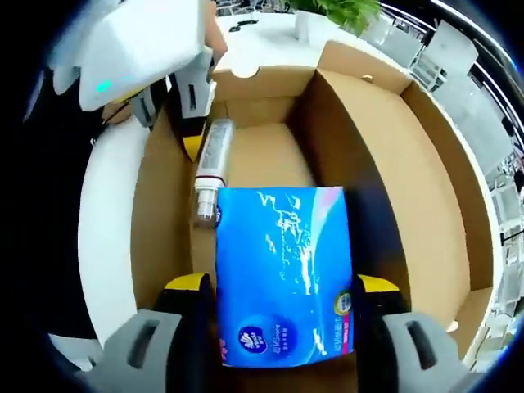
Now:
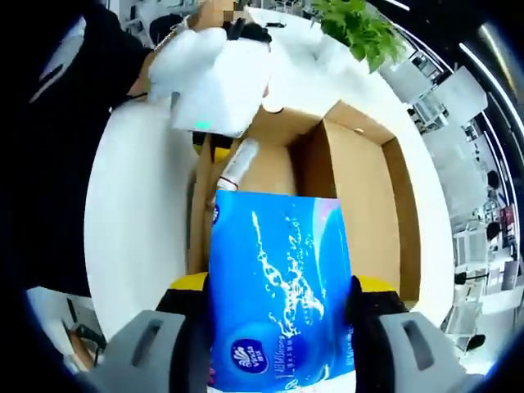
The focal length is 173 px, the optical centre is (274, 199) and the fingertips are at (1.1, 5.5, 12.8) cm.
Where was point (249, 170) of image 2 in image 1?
[230, 156]
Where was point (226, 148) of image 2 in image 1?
[196, 136]
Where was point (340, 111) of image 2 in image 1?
[335, 55]
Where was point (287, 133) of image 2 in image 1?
[278, 101]
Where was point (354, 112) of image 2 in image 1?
[353, 52]
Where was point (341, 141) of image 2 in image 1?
[349, 88]
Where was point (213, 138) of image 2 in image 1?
[175, 128]
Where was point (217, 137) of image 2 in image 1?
[179, 124]
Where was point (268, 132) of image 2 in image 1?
[251, 106]
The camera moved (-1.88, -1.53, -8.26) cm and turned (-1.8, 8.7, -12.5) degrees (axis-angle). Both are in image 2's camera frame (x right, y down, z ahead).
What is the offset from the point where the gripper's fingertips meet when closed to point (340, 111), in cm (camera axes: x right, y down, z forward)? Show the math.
Same point in image 1: (335, 55)
Lens distortion: too large to triangulate
Depth ≈ 21.9 cm
Right of the camera ≈ 9.7 cm
Down from the camera ≈ -13.0 cm
Offset = (right, down, depth) − fingertips = (9.7, -13.0, 21.9) − (1.1, 5.5, 12.8) = (8.6, -18.5, 9.1) cm
Between the fingers? no
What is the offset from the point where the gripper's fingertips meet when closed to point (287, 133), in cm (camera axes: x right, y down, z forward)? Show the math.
Same point in image 1: (278, 101)
Lens distortion: too large to triangulate
Depth ≈ 25.8 cm
Right of the camera ≈ 2.1 cm
Down from the camera ≈ -10.5 cm
Offset = (right, down, depth) − fingertips = (2.1, -10.5, 25.8) − (1.1, 5.5, 12.8) = (1.0, -16.0, 13.0) cm
Between the fingers? no
